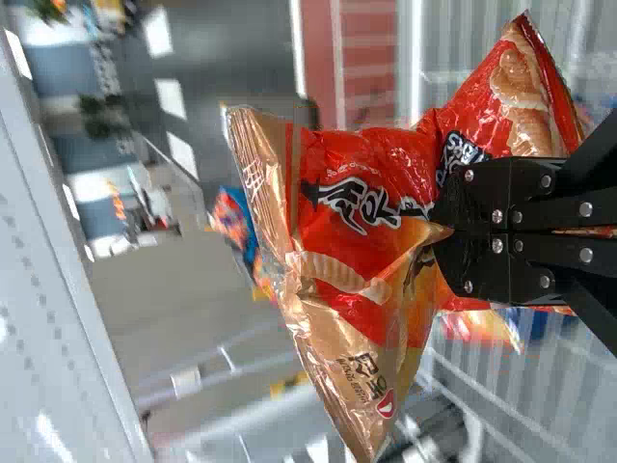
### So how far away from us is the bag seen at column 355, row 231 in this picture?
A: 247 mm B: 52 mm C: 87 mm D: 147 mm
D

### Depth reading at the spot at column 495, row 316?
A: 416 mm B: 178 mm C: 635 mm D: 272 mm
A

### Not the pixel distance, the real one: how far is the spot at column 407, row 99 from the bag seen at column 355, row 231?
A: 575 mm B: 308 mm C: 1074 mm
B

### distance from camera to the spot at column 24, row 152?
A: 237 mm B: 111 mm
A

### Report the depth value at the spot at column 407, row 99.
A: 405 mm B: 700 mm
A

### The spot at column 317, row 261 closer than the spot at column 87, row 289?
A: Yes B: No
A

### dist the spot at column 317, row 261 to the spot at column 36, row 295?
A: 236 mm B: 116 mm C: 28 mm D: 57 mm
A

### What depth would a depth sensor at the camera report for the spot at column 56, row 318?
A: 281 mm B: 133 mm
A

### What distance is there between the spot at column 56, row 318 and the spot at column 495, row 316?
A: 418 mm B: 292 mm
A

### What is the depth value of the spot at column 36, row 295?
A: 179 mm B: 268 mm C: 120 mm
B

